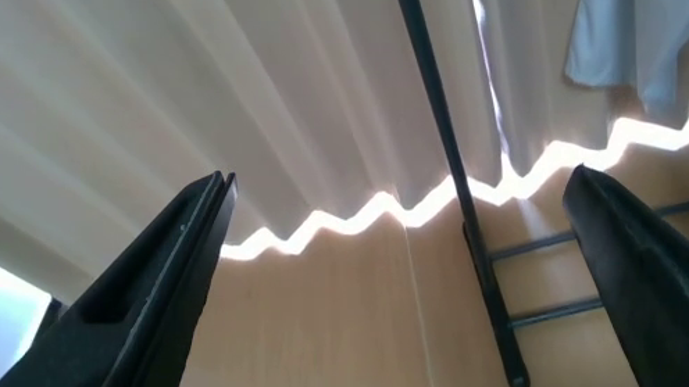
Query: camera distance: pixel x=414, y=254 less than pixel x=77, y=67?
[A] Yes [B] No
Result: B
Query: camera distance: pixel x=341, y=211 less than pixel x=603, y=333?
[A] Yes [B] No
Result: B
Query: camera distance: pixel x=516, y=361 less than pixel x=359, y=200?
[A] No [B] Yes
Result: B
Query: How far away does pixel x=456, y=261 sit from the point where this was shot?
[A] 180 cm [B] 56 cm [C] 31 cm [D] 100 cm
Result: D
